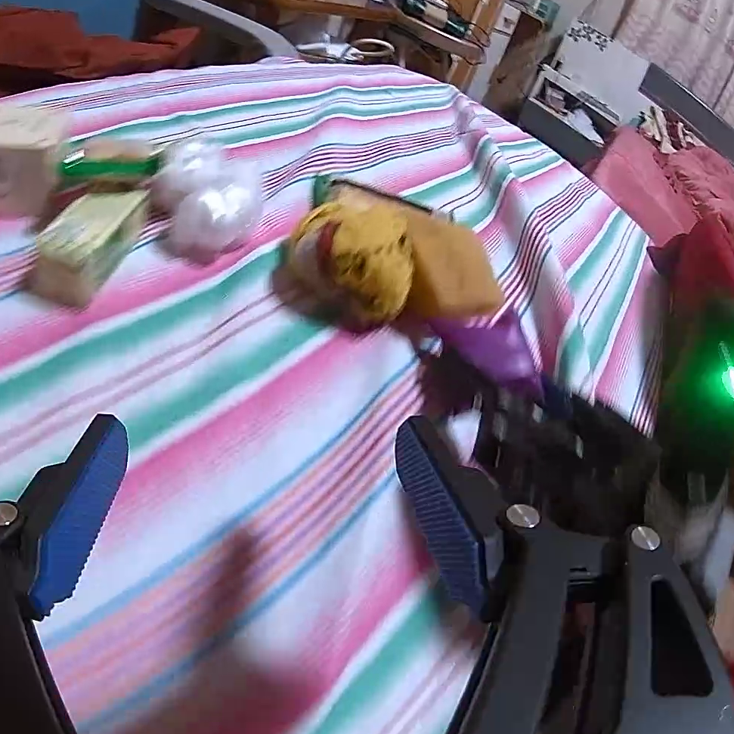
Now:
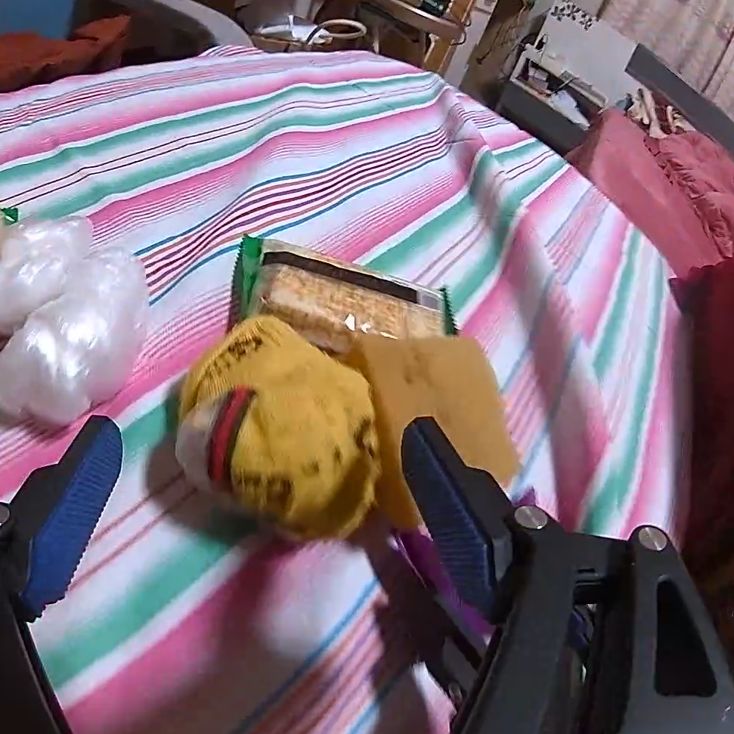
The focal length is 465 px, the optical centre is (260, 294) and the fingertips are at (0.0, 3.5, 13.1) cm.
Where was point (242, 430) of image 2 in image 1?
[336, 234]
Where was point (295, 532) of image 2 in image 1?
[365, 308]
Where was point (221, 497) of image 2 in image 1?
[321, 284]
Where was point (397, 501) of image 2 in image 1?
[426, 291]
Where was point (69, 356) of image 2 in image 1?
[225, 207]
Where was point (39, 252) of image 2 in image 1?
[201, 153]
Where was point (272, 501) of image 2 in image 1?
[354, 272]
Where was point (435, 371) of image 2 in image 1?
[446, 234]
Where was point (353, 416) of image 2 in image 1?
[400, 229]
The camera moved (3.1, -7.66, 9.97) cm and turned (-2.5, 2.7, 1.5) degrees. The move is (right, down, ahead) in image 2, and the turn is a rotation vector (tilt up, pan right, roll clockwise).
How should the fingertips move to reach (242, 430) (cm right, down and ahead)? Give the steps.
In image 1: (336, 234)
Lens distortion: small
With the camera's turn undone = (336, 234) rotated by (2.5, -2.7, -1.5) degrees = (312, 212)
Disparity in y = 212 - 430 = -218 px
Pixels from centre = 212 - 294 = -82 px
Depth = (focal length · move down - pixels from centre · move ahead) / disparity = (465 · (-7.66) - (-82) · 9.97) / (-218) = (-3561.9 - (-817.54)) / (-218) = -2744.36 / (-218) = 12.6 cm
Right of the camera = (x - centre x) · depth / focal length = (242 - 260) · 12.6 / 465 = -0.5 cm
Down from the camera = (y - centre y) · depth / focal length = (430 - 294) · 12.6 / 465 = 3.7 cm
From the fingertips = (right, down, depth) - fingertips = (-0.5, 3.7, 12.6) - (0.0, 3.5, 13.1) = (-0.5, 0.2, -0.5) cm
Would the fingertips close on that exact spot? yes
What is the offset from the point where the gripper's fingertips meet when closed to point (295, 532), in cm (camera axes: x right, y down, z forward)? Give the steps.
In image 1: (365, 308)
Lens distortion: too large to triangulate
Depth ≈ 12.5 cm
Right of the camera ≈ 1.0 cm
Down from the camera ≈ 7.1 cm
From the fingertips = (right, down, depth) - fingertips = (1.0, 7.1, 12.5) - (0.0, 3.5, 13.1) = (1.0, 3.6, -0.6) cm
Would the fingertips close on that exact spot? no
